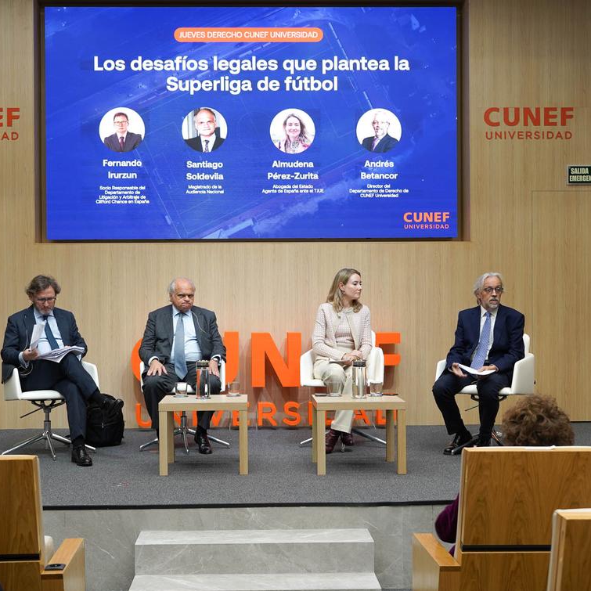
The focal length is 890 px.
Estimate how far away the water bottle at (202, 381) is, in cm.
575.2
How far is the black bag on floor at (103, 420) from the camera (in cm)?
635.2
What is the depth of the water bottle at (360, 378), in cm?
569.9
